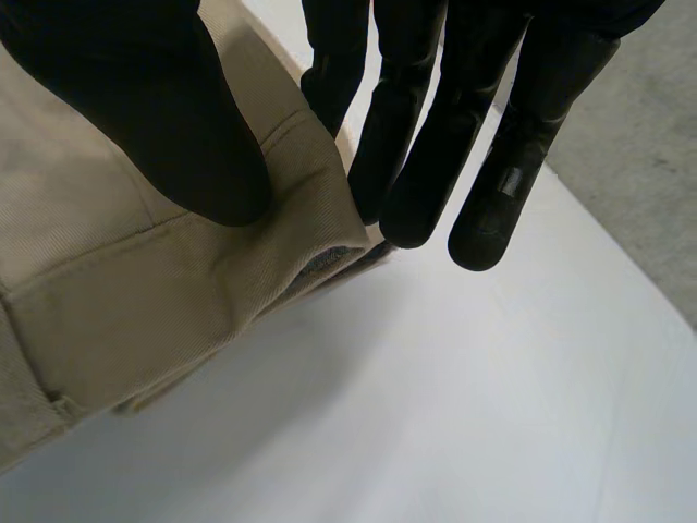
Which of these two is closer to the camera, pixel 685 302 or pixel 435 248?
pixel 435 248

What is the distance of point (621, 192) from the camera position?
1.979 feet

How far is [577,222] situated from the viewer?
23.26 inches

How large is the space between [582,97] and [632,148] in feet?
0.318

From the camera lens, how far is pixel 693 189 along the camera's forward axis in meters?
0.554

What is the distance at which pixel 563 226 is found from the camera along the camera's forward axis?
0.555m

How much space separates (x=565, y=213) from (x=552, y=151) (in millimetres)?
107

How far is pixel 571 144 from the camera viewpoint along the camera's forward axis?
618 millimetres

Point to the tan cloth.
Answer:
[164, 295]

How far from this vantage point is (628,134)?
57.3 centimetres

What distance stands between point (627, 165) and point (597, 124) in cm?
7.0

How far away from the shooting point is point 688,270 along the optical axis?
0.590m

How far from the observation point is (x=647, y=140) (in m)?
0.564

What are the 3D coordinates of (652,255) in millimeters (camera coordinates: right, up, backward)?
(441, 3, -608)

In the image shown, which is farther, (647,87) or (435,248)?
(647,87)

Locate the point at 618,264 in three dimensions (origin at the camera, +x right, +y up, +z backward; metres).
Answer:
(0.383, -0.009, -0.596)

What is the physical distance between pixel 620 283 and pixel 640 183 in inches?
5.76
